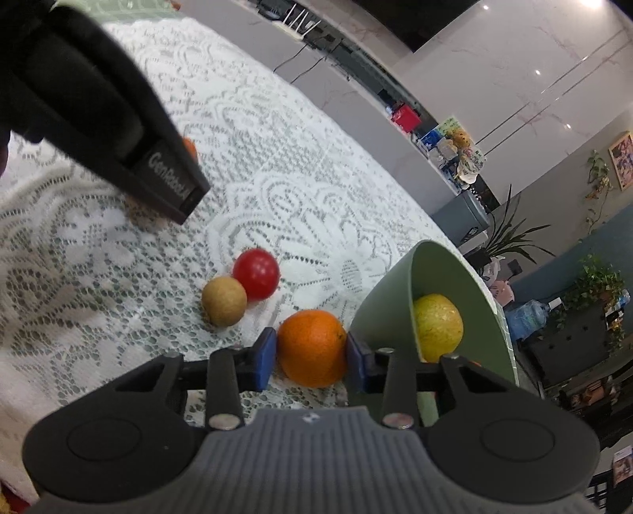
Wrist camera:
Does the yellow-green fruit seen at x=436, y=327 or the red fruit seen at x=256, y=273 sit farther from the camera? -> the yellow-green fruit
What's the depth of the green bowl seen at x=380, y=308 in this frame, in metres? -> about 0.175 m
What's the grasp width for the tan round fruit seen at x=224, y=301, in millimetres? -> about 26 mm
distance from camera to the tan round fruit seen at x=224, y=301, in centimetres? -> about 15.3 cm
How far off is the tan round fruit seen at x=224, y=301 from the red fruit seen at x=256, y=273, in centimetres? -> about 3.0 cm
